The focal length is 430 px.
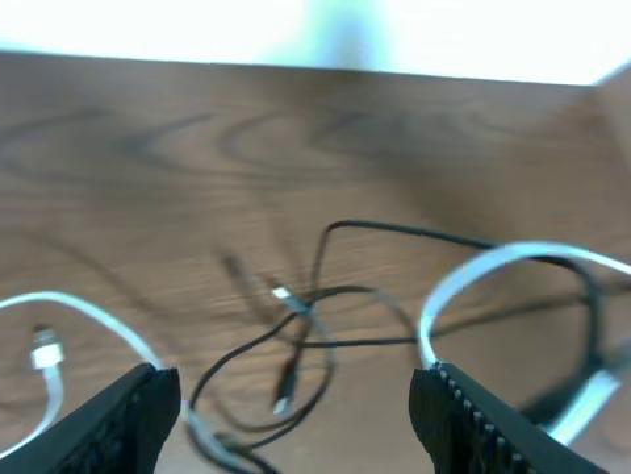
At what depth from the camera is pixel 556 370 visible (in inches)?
21.73

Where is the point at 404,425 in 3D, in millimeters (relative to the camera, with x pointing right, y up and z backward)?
(88, -188, -427)

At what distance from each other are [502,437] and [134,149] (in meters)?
0.400

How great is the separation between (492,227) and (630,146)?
46.5 cm

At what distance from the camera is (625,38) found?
0.728m

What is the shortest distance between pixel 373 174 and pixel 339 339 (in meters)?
0.207

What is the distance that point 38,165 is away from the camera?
35.1cm

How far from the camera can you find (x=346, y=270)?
1.502ft

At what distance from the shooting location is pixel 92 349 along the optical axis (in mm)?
325

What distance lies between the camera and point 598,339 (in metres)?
0.612

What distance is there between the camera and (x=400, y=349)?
17.93 inches

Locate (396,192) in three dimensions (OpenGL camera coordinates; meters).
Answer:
(0.098, 0.054, -0.530)

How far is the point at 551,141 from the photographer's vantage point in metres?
0.735

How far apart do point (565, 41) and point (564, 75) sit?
0.446ft

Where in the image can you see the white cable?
(45, 353)

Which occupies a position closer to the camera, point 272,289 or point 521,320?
point 272,289

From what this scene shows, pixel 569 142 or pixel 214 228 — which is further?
pixel 569 142

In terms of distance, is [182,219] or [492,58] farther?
[492,58]
